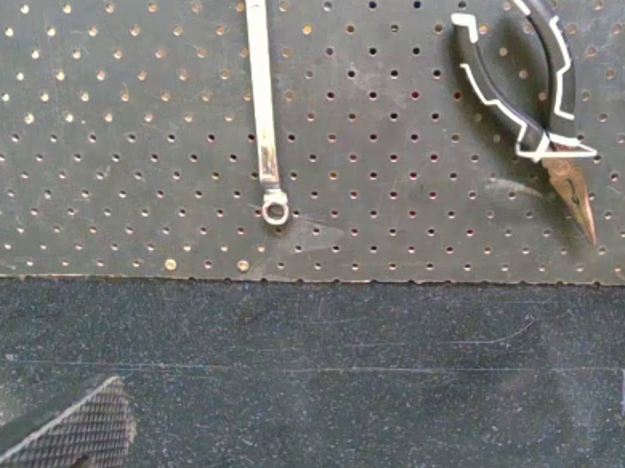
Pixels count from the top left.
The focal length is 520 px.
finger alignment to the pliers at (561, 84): 9.3 cm to the right; 0.9 cm up
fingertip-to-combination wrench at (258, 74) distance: 25.6 cm
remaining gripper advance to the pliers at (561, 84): 22.5 cm
